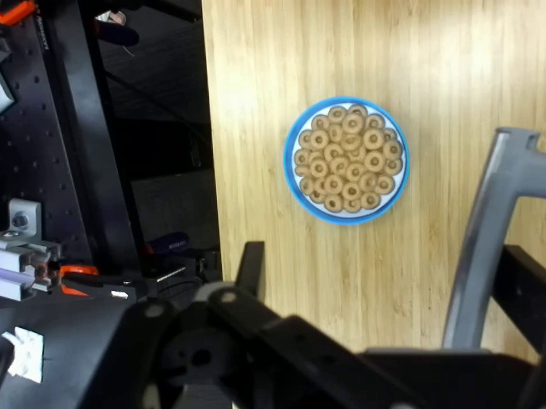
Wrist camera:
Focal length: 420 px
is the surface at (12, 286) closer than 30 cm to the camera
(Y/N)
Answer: N
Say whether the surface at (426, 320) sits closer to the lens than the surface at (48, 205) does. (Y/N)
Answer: Y
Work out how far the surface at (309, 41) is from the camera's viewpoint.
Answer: 35.5 cm
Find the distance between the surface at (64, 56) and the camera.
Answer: 40.6 cm
